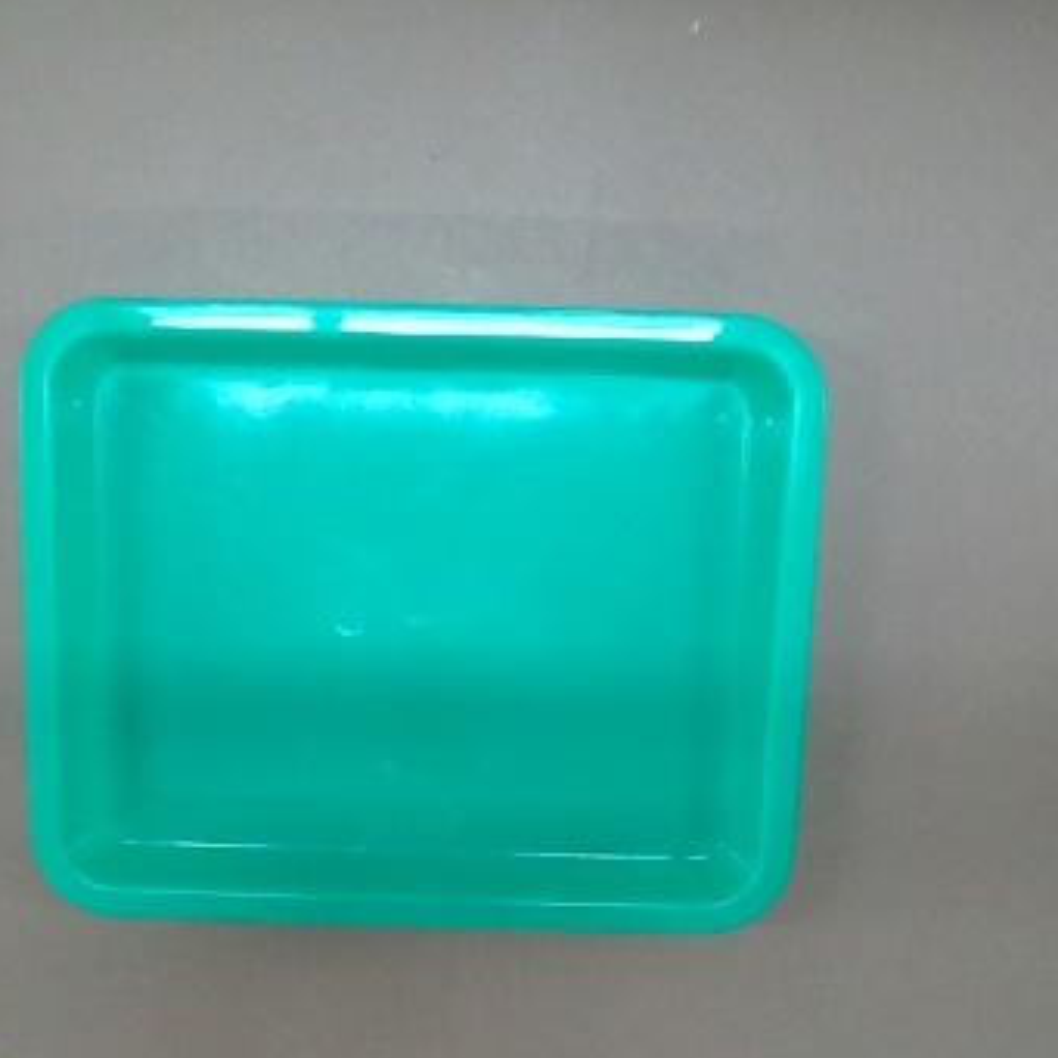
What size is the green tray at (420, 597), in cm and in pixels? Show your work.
Actual size ≈ 32.8 cm
Opposite edges: (26, 604), (807, 626)
Size in the image = √((807 − 26)² + (626 − 604)²) = 781 px
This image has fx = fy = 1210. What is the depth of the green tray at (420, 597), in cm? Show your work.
Distance = focal length × actual size ÷ size in the image = 1210 × 32.8 ÷ 781 = 50.8 cm
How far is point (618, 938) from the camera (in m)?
0.555
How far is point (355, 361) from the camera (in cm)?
51.1
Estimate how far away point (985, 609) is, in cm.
53.2
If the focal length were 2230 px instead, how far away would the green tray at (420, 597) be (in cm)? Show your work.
Distance = focal length × actual size ÷ size in the image = 2230 × 32.8 ÷ 781 = 93.7 cm
